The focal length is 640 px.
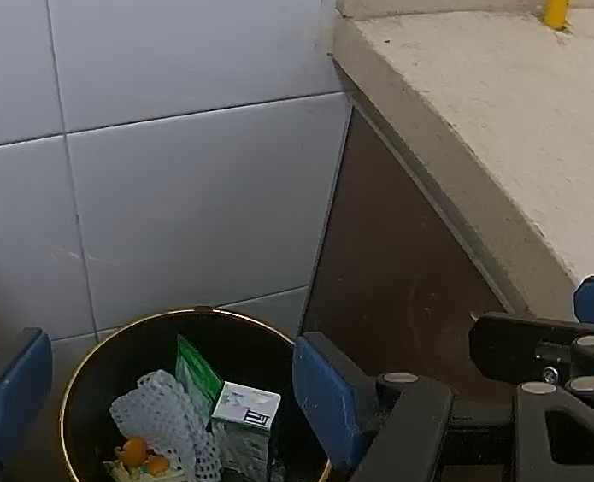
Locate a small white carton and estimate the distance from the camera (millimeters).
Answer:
(245, 415), 530 millimeters

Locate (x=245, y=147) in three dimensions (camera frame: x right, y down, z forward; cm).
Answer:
(-3.9, -7.2, 49.0)

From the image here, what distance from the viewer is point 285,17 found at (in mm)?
420

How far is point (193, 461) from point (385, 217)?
0.931 feet

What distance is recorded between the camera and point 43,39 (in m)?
0.354

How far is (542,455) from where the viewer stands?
0.079 m

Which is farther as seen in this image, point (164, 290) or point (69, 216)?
point (164, 290)

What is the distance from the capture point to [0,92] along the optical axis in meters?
0.367

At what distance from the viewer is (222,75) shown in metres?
0.433

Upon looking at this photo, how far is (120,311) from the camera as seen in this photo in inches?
22.60

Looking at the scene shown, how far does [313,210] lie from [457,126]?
0.785 feet

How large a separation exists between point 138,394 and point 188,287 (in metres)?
0.110

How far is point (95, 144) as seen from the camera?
1.409 feet

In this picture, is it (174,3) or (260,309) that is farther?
(260,309)

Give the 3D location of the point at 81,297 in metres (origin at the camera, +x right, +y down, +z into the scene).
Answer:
(-0.188, 0.052, 0.539)

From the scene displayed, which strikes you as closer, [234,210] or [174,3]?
[174,3]

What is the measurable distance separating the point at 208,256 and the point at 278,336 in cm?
9.4

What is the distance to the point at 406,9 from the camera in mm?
437
